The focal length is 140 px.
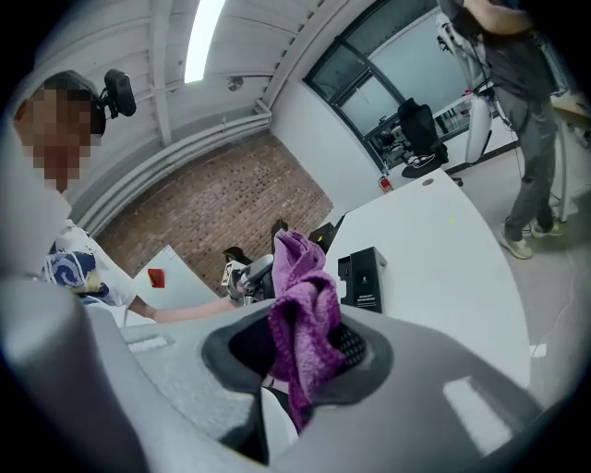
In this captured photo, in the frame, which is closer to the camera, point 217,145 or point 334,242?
point 334,242

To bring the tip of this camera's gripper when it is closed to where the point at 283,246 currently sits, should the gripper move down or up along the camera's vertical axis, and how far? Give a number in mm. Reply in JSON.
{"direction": "up", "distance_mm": 40}

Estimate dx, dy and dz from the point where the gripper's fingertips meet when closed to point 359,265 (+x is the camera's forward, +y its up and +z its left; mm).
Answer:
(216, -27, -152)

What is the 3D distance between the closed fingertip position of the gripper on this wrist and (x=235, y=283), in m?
0.245

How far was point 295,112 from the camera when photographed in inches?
75.91

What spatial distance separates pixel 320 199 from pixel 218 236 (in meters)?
1.932

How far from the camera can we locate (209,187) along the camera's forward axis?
5.476 feet

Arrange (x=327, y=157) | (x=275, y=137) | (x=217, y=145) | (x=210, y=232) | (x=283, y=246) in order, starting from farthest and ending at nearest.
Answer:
(x=275, y=137)
(x=327, y=157)
(x=217, y=145)
(x=210, y=232)
(x=283, y=246)

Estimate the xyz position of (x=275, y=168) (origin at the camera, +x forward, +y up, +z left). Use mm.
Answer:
(2315, 1133, 440)

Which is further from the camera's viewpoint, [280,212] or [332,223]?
[332,223]

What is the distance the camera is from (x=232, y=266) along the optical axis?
0.317 metres

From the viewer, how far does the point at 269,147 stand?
2342 mm

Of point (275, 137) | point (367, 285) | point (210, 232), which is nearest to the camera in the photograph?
point (367, 285)

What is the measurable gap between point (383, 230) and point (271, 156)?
95.99 inches

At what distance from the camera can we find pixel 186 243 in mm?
1392

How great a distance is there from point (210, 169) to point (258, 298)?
7.148 ft

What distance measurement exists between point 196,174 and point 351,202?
2630 millimetres

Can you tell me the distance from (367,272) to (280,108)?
2.906m

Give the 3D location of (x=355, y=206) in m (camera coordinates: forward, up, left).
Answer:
(2.567, 0.508, -1.050)

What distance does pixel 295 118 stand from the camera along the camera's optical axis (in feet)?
6.609

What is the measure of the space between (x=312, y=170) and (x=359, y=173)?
35.61 inches

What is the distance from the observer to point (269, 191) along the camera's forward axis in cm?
215.4

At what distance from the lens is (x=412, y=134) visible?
1227 mm

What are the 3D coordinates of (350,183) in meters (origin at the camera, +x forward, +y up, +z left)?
(2.315, 0.874, -0.880)

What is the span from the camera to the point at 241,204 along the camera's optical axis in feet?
6.141

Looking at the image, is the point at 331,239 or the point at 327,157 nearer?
the point at 331,239

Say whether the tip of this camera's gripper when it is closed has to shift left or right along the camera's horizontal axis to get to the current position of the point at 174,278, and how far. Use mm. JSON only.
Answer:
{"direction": "left", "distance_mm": 973}
